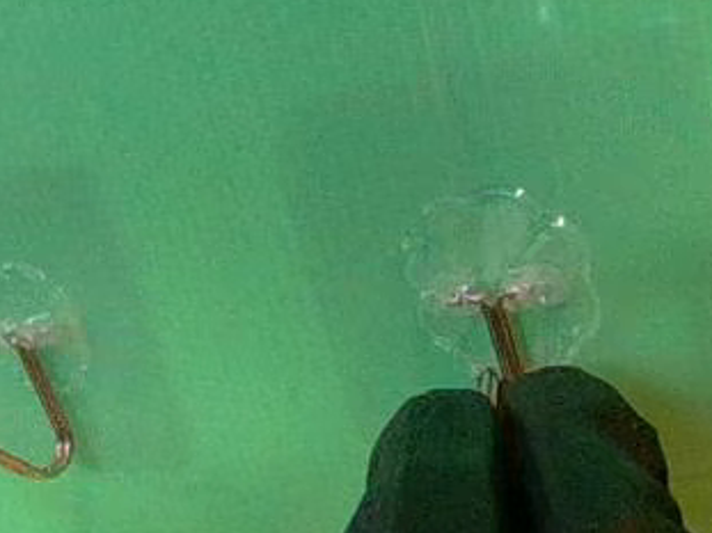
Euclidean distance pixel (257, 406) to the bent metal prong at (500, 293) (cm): 5.2
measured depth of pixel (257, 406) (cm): 15.9
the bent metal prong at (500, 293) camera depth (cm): 12.7
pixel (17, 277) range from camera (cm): 17.9
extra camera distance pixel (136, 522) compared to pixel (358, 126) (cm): 6.0
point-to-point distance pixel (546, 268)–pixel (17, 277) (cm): 10.5
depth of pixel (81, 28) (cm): 14.9
